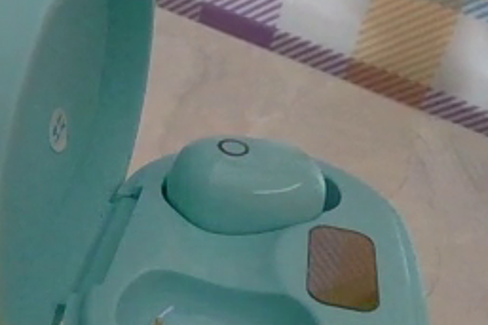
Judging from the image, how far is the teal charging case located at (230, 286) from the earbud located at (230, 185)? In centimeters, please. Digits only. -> 1.4
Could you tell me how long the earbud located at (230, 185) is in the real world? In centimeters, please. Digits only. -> 2.1
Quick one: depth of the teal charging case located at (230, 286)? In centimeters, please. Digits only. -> 8.4
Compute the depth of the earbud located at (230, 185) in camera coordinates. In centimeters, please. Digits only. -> 9.4
